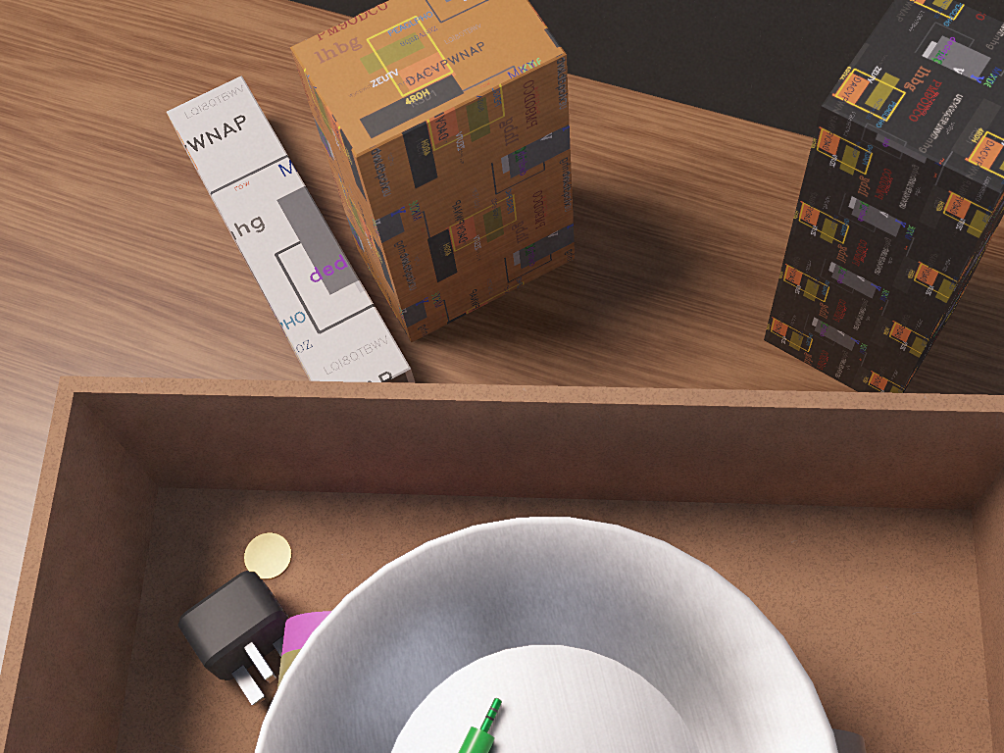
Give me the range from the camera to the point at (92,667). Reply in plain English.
In camera coordinates, the point at (92,667) has a depth of 23 inches.

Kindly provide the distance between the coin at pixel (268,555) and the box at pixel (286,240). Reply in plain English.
The distance separating the coin at pixel (268,555) and the box at pixel (286,240) is roughly 6 inches.

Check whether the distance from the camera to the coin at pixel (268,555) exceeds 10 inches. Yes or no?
yes

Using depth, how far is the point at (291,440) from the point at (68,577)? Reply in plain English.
The segment joining the point at (291,440) and the point at (68,577) has a length of 4 inches.

